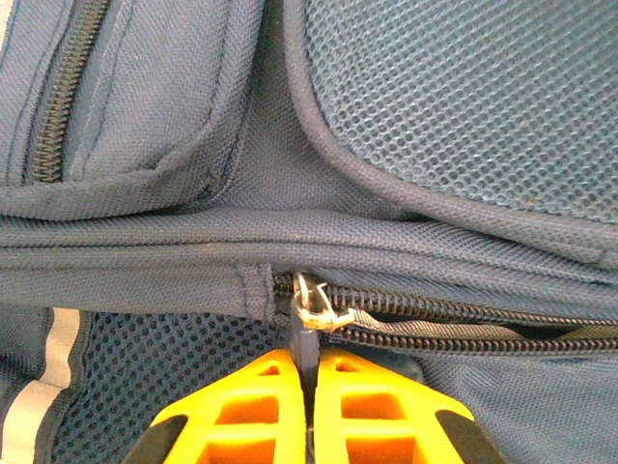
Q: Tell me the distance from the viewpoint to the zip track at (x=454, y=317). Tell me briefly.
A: Estimated at 86 millimeters.
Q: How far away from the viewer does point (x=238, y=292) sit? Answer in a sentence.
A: Point (x=238, y=292) sits about 91 millimeters away.
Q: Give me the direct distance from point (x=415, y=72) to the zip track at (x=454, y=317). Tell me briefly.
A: approx 53 millimeters
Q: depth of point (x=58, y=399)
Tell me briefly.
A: Looks like 107 millimeters.
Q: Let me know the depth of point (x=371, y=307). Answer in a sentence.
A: It's roughly 83 millimeters from the lens.
